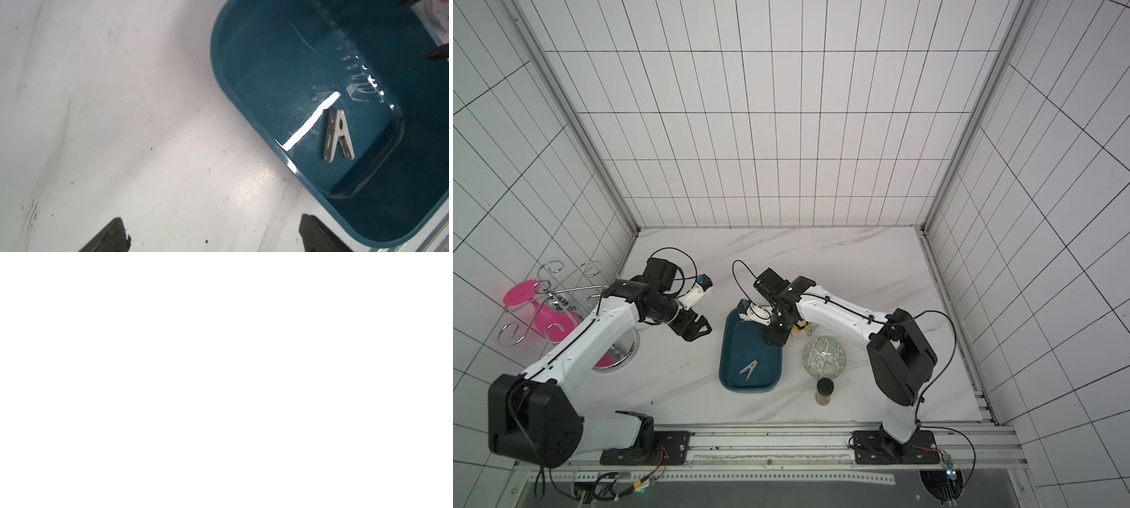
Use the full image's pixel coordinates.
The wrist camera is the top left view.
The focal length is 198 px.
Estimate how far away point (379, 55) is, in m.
0.205
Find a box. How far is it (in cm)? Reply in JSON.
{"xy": [269, 58], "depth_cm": 21.1}
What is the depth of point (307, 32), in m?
0.215
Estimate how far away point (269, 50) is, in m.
0.211
